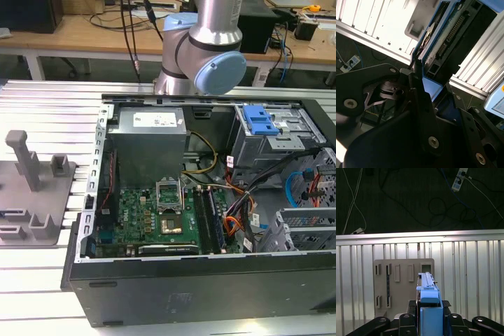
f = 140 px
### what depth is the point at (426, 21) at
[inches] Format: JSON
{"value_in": 16}

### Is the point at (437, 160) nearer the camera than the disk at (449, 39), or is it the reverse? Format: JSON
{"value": "point at (437, 160)"}

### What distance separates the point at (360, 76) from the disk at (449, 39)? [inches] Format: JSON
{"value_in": 3}

